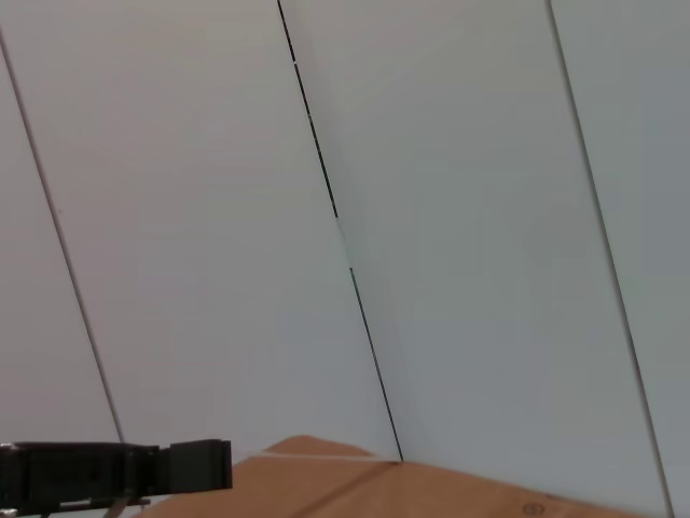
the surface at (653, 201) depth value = 63.1 cm
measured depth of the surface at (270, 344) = 91.4 cm
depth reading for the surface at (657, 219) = 63.4 cm
